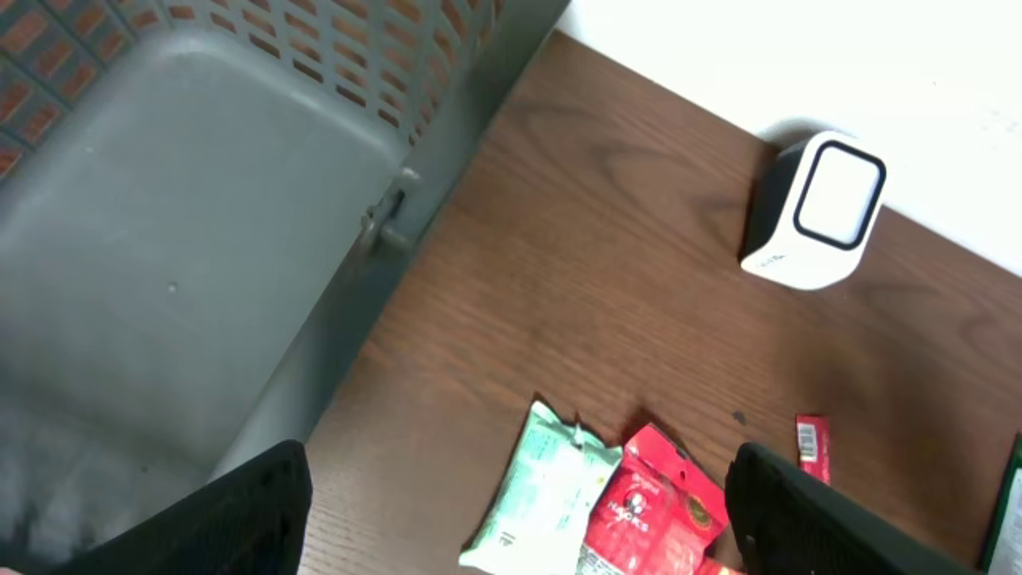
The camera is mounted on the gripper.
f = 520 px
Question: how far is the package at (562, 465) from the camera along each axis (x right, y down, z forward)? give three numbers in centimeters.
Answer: (3.7, 13.7, 39.9)

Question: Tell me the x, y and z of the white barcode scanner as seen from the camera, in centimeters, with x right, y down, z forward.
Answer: (26.2, -7.7, 44.4)

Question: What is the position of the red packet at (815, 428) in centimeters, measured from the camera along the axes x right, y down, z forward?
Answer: (28.2, 13.2, 48.3)

